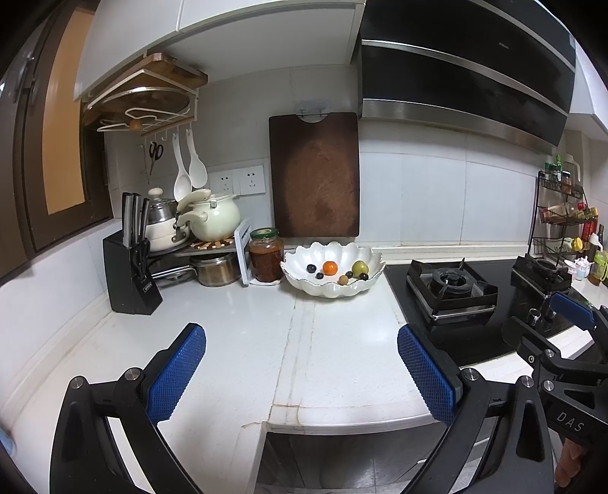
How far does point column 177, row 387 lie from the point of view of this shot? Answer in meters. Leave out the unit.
0.077
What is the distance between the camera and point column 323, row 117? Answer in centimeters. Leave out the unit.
60.7
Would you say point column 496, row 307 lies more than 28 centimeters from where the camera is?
yep
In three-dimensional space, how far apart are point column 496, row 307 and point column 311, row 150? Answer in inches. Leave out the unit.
26.8
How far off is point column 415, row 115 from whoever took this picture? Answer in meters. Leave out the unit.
0.500
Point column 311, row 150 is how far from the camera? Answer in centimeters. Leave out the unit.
63.8
